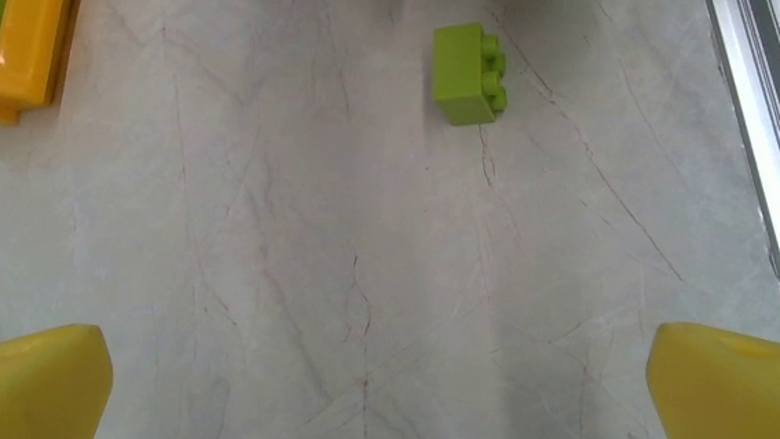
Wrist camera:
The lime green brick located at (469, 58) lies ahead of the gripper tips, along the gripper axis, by 136 millimeters.
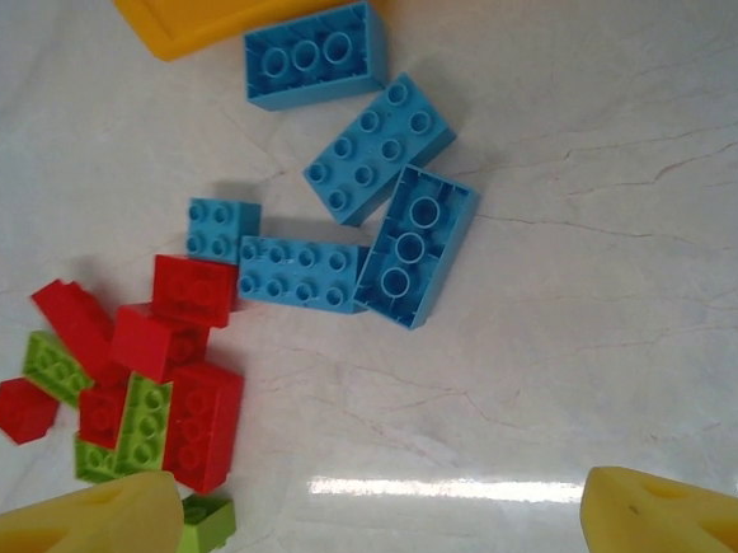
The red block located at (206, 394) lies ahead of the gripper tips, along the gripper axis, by 147 millimeters.
